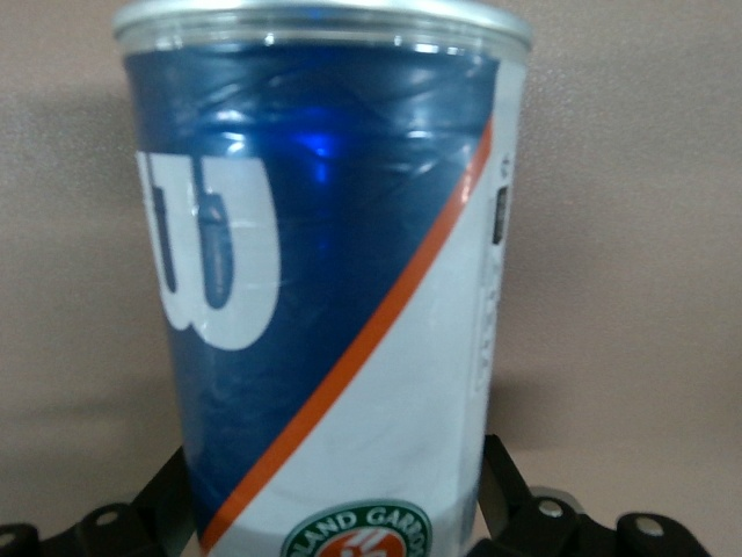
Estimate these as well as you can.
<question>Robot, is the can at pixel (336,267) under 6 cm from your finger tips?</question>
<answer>nope</answer>
